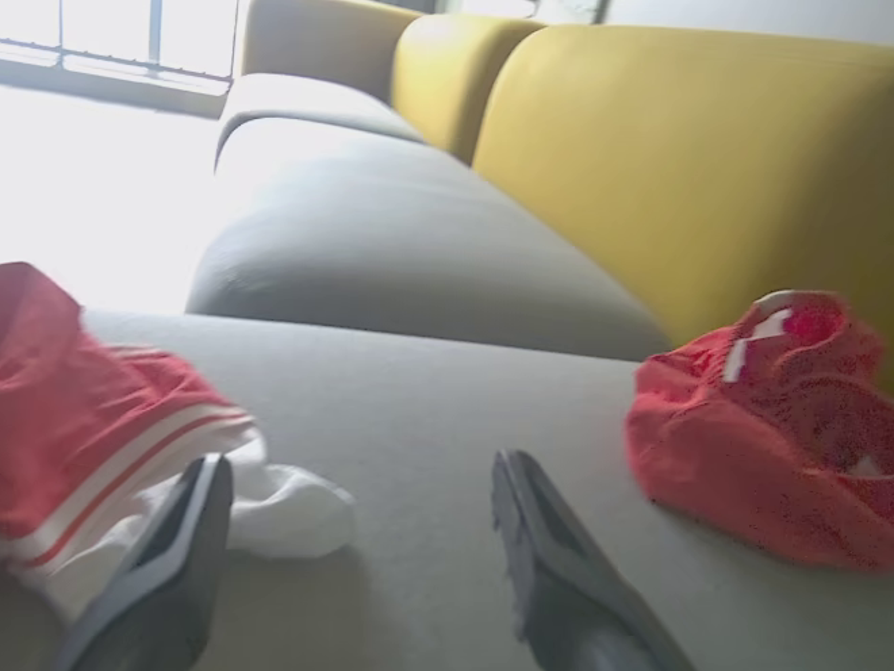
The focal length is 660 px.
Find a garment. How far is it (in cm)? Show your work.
Location: (775, 449)
Edge pixels: (720, 330), (844, 567)
Size in pixels = √((844 − 720)² + (567 − 330)²) = 267 px
Actual size ≈ 14.1 cm
Depth = focal length × actual size ÷ size in pixels = 660 × 14.1 ÷ 267 = 34.9 cm
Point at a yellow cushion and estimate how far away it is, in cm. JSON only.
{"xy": [752, 165], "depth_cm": 72.6}
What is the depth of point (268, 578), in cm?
27.2
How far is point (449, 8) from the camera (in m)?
2.79
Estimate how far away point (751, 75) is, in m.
0.77
